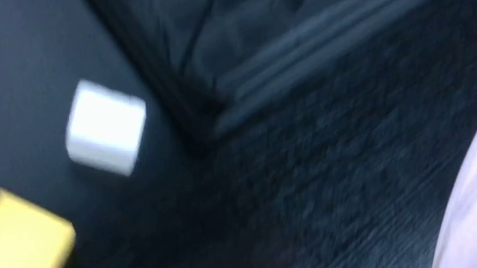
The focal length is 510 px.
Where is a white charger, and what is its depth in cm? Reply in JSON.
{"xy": [106, 121], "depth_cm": 29.3}
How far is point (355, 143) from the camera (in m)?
0.375
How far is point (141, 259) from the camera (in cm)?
30.7
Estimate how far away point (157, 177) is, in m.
0.325
